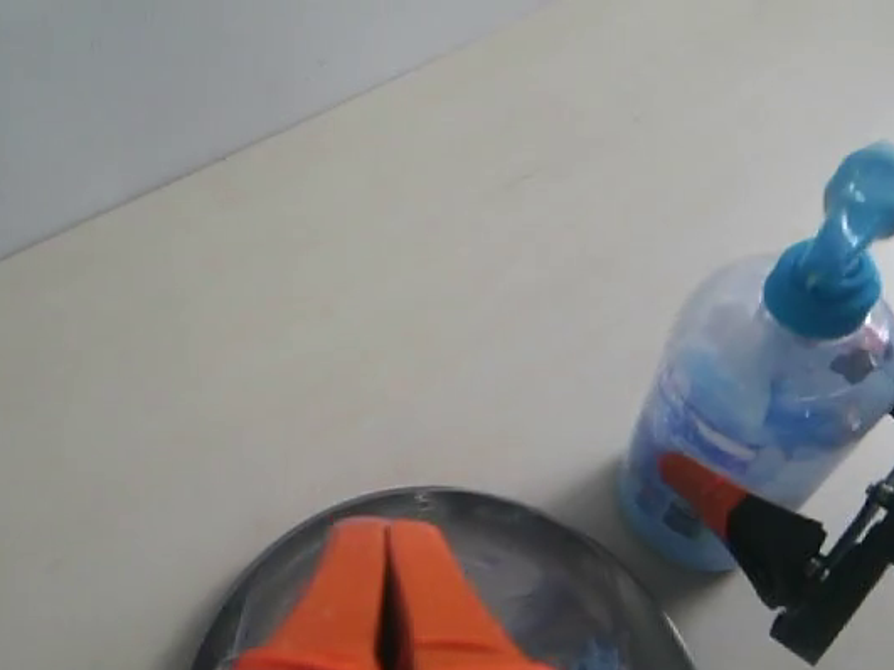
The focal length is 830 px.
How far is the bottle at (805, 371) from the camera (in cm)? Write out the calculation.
Real size ≈ 8.8 cm
Edges: (709, 279), (868, 431)
Size in the image = √((868 - 709)² + (431 - 279)²) = 220 px
Distance from the camera = focal length × real size / size in the image = 830 × 8.8 / 220 = 33.2 cm
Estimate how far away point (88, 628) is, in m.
0.43
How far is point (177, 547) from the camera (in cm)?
45.1
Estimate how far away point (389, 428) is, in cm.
49.4
